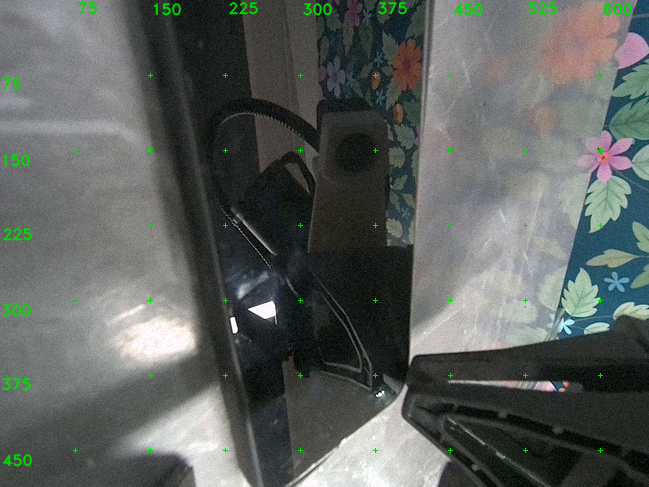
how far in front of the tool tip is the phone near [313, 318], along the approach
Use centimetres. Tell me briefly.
It's 3.1 cm.
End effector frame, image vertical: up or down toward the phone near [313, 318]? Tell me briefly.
In the picture, up.
